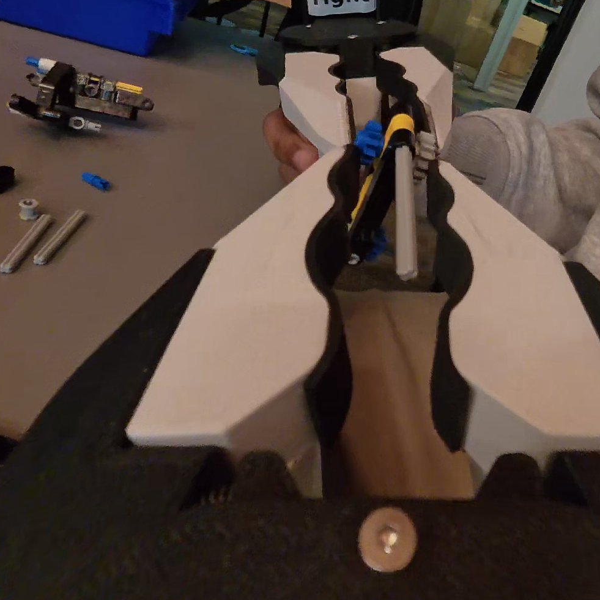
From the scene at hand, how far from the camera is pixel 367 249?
15.9 centimetres

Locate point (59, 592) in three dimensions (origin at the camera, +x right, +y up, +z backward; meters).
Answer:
(-0.023, -0.028, -0.062)

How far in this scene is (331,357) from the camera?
77 millimetres

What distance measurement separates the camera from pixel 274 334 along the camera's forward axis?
0.082m

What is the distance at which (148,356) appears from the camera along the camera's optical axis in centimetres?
8.2

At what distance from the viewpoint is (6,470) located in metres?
0.073

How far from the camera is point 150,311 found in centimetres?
9.0

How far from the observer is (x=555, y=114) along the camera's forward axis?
1.498 m

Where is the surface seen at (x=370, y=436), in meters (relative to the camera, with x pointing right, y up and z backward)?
(0.031, -0.052, -0.210)

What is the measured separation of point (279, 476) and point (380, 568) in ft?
0.051

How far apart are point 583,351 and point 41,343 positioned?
0.632 feet

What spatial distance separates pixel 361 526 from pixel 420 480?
0.513ft

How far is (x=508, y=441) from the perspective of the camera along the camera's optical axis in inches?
2.67

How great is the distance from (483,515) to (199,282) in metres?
0.060

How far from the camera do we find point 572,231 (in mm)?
331

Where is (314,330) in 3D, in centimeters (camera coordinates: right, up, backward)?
(0.3, -0.4, -8.2)
